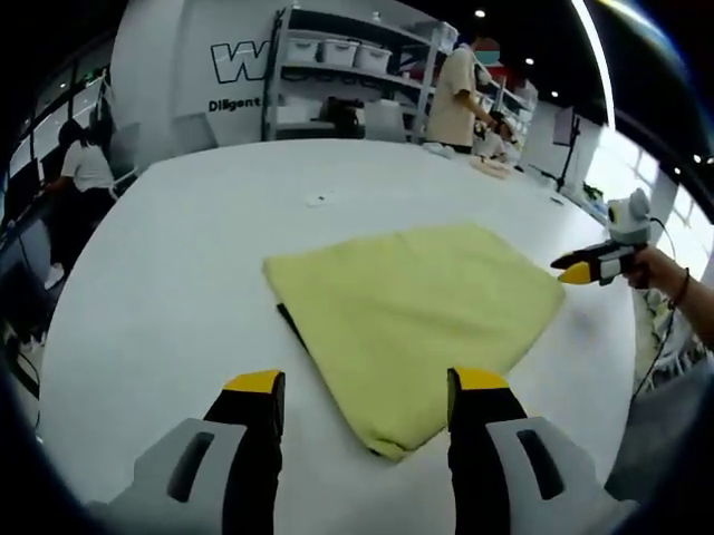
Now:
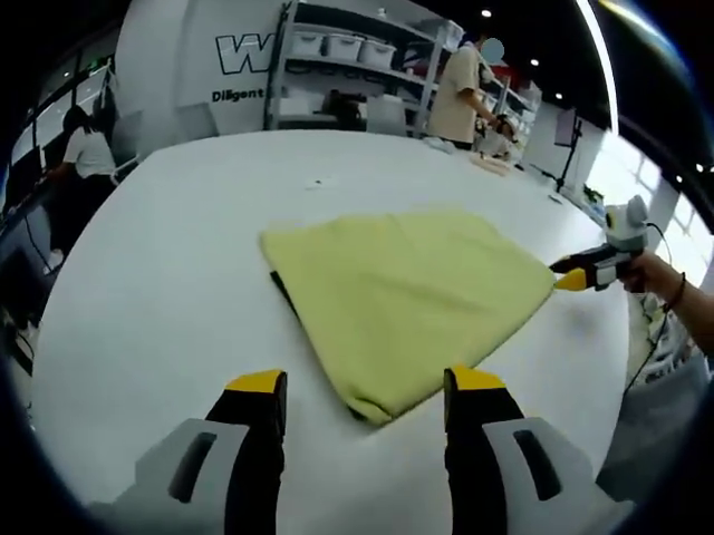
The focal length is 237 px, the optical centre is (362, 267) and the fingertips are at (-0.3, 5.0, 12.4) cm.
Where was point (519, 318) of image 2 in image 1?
[528, 337]
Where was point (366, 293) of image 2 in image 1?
[376, 323]
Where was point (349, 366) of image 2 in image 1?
[363, 403]
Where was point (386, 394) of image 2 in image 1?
[401, 429]
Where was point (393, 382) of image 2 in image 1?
[406, 416]
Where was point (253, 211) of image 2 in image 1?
[255, 232]
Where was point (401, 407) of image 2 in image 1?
[416, 442]
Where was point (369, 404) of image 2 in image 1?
[387, 443]
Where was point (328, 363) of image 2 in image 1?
[343, 404]
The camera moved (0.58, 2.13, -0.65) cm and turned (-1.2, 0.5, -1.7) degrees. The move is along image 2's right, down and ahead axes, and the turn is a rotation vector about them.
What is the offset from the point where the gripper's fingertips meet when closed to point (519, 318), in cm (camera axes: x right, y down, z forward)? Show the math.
Match in image 1: (528, 337)
Lens distortion: too large to triangulate
Estimated depth ≈ 21.8 cm
Right of the camera ≈ 17.5 cm
Down from the camera ≈ 5.7 cm
Offset = (right, down, depth) - fingertips = (17.5, 5.7, 21.8) - (-0.3, 5.0, 12.4) = (17.8, 0.7, 9.4) cm
Between the fingers? no
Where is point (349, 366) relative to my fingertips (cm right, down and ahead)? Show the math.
Match in image 1: (363, 403)
Lens distortion: too large to triangulate
Estimated depth ≈ 14.9 cm
Right of the camera ≈ -0.8 cm
Down from the camera ≈ 6.6 cm
Offset = (right, down, depth) - fingertips = (-0.8, 6.6, 14.9) - (-0.3, 5.0, 12.4) = (-0.5, 1.6, 2.5) cm
Between the fingers? no
